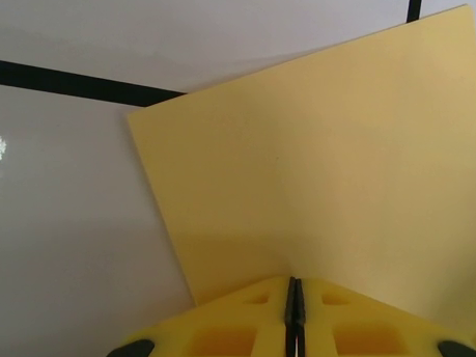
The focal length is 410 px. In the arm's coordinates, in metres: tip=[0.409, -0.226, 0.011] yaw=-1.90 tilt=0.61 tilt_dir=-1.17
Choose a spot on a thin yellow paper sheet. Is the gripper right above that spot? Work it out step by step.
Thin yellow paper sheet: at (341, 165)
Where the gripper would land: (293, 293)
Error right in the image ≈ 0.012 m
Error up in the image ≈ 0.030 m
Image right, in the arm's axes = (cos(yaw), sin(yaw)) = (cos(-1.90), sin(-1.90)) = (-0.323, -0.946)
Image up, in the arm's axes = (-sin(yaw), cos(yaw)) = (0.946, -0.323)
Move = error right · image right + error up · image up = 0.012 · (-0.323, -0.946) + 0.030 · (0.946, -0.323) = (0.025, -0.021) m
Goal = tip + move = (0.409, -0.226) + (0.025, -0.021) = (0.434, -0.247) m
Distance to move = √(0.025² + (-0.021)²) = 0.033 m
Lined up (within 0.02 m)? 0.033 ≥ 0.02, so no
